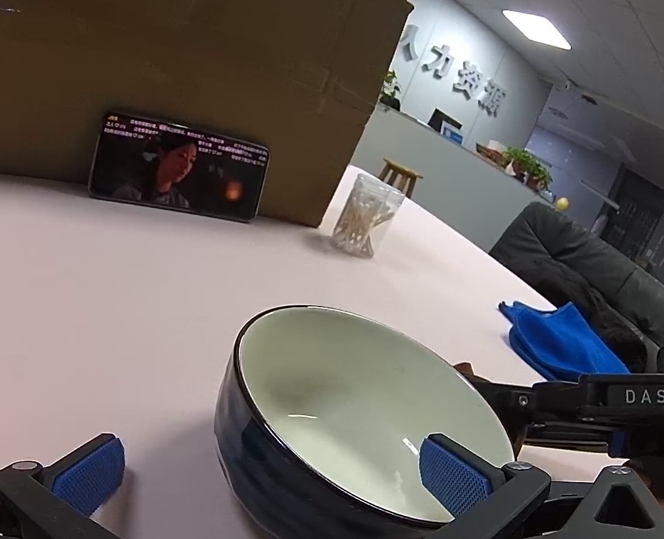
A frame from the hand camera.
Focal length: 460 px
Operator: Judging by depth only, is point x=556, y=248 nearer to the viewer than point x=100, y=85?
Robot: No.
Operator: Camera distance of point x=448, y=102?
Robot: 430.2 centimeters.
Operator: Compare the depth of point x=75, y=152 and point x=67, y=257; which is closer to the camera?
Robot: Point x=67, y=257.
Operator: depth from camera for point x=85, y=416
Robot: 14.9 centimeters.
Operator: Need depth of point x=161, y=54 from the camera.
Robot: 33.2 centimeters.
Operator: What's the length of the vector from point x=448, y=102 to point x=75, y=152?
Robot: 449.8 centimeters.
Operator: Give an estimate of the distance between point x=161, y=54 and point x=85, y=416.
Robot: 30.3 centimeters.
